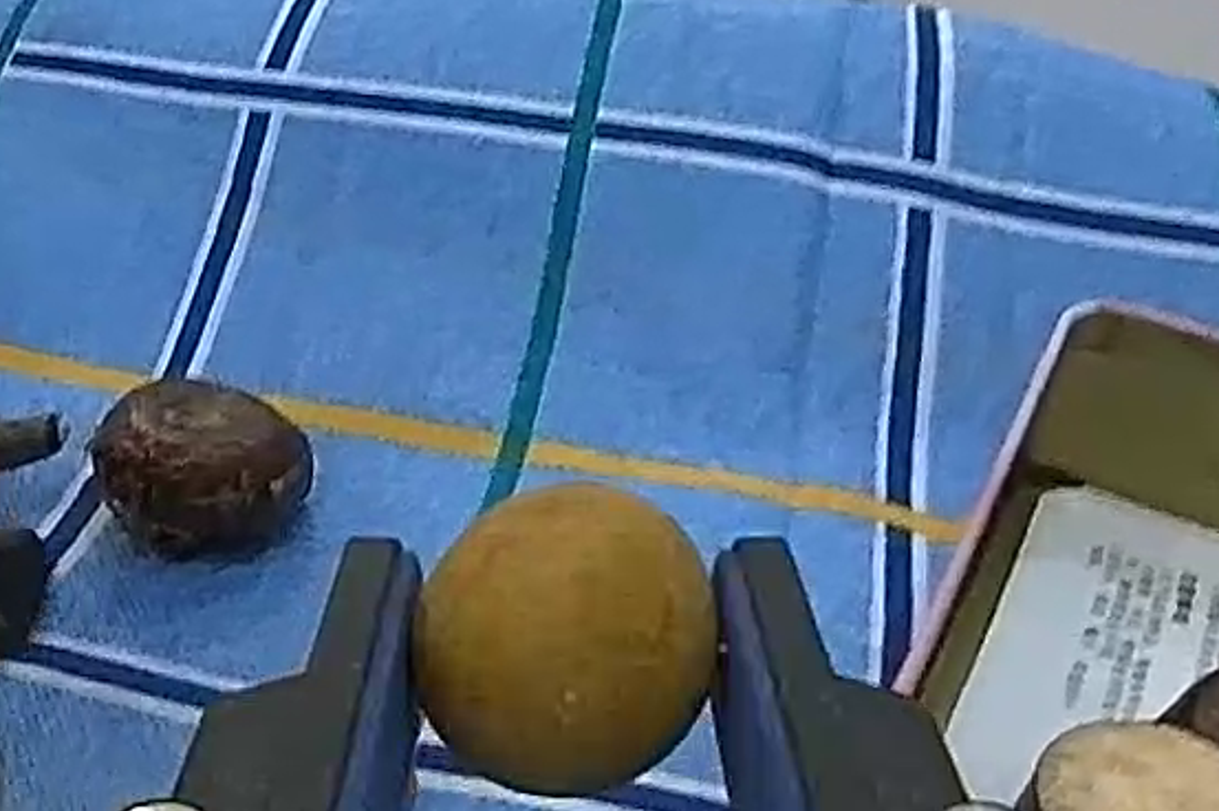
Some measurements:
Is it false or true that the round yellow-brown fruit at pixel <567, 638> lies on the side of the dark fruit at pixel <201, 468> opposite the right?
False
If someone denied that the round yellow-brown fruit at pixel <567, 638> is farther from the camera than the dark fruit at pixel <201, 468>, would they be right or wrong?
Right
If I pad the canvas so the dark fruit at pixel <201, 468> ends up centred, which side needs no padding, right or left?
Right
